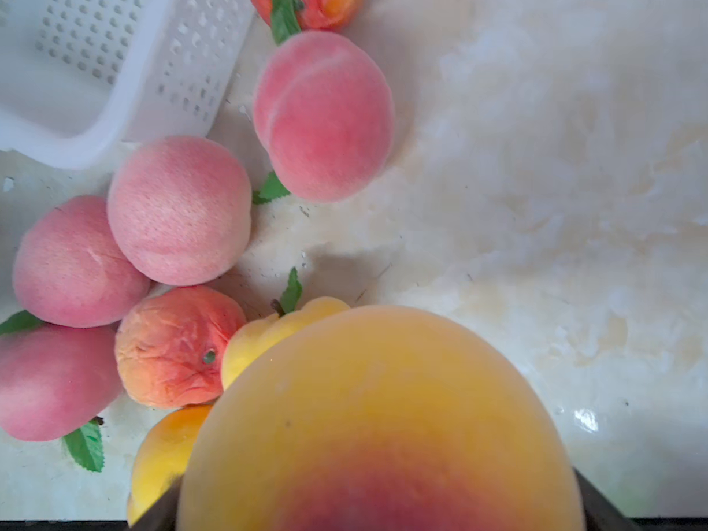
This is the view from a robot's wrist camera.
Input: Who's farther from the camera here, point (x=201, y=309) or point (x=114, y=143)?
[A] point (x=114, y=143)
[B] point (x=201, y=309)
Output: B
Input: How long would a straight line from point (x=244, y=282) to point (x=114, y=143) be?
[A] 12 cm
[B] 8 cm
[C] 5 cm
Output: A
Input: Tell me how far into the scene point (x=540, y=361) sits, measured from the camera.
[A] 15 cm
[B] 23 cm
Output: B
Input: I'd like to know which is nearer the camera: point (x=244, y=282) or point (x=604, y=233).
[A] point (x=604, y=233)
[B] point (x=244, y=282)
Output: A
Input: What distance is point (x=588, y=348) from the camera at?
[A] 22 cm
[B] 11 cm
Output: A
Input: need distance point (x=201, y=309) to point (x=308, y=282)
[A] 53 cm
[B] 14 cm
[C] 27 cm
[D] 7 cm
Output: D
